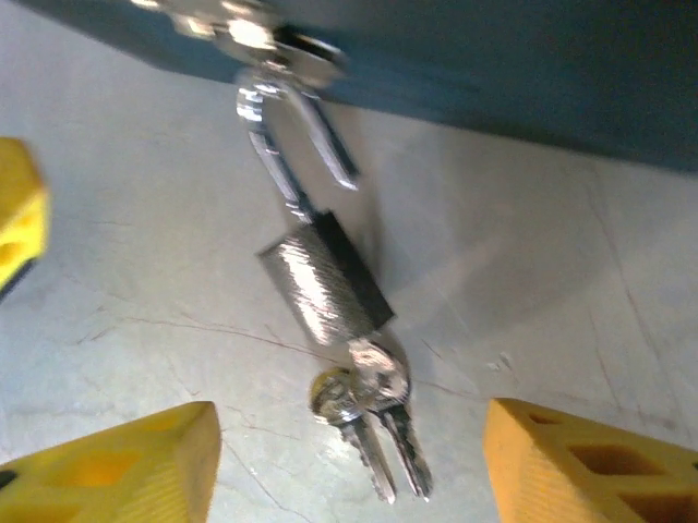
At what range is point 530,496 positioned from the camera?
0.072 metres

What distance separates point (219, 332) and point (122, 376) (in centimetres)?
4.9

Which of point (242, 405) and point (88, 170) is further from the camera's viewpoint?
point (88, 170)

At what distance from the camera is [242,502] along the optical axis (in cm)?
13.7

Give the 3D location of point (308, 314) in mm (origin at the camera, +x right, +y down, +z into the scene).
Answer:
(-8, 12, 98)

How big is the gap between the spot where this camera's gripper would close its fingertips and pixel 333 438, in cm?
3.4

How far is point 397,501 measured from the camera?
11.6 cm

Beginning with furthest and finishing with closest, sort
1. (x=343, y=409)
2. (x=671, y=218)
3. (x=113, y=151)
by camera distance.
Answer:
1. (x=113, y=151)
2. (x=343, y=409)
3. (x=671, y=218)

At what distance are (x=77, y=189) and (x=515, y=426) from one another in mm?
162

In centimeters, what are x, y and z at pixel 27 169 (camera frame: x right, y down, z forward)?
(-8.1, -2.4, 10.8)

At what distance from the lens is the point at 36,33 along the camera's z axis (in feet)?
0.525

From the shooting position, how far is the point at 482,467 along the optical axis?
0.107 m

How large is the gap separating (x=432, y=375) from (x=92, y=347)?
0.127m

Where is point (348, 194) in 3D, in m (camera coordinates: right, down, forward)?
(0.001, -0.019, 0.116)

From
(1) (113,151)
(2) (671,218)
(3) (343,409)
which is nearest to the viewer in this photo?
(2) (671,218)

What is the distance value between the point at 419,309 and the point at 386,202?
29mm

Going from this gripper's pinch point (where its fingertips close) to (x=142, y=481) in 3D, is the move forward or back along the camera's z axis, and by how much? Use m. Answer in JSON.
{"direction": "back", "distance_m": 0.030}

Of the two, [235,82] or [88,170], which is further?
[88,170]

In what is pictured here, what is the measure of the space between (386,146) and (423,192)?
0.016 m

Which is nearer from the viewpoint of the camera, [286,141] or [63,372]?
[286,141]

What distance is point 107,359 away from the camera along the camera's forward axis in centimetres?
15.7

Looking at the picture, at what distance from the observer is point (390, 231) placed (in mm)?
112

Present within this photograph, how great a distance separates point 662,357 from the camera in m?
0.091

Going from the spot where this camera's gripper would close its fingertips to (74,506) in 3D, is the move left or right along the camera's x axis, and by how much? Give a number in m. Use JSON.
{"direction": "left", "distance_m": 0.038}

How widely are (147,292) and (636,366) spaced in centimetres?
14.3

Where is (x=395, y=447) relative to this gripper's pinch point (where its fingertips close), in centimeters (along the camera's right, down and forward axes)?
(1.2, 1.5, 2.2)

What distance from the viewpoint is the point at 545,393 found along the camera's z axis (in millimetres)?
100
